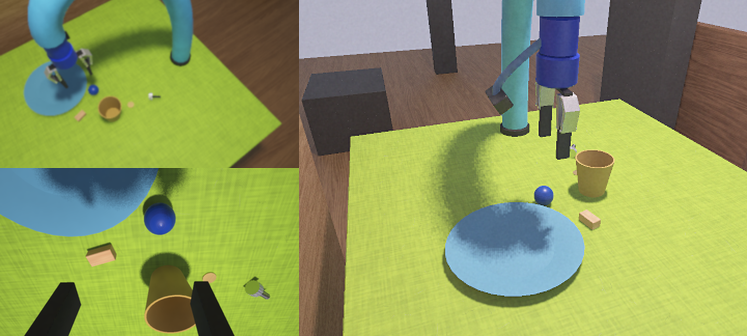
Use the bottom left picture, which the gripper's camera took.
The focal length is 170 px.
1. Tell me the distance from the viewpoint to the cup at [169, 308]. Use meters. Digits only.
0.302
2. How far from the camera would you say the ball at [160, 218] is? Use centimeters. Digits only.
21.4
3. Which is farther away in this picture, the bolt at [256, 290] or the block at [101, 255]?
bolt
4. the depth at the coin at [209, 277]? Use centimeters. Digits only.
32.0
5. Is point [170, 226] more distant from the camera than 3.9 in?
yes
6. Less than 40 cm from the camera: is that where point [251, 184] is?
yes
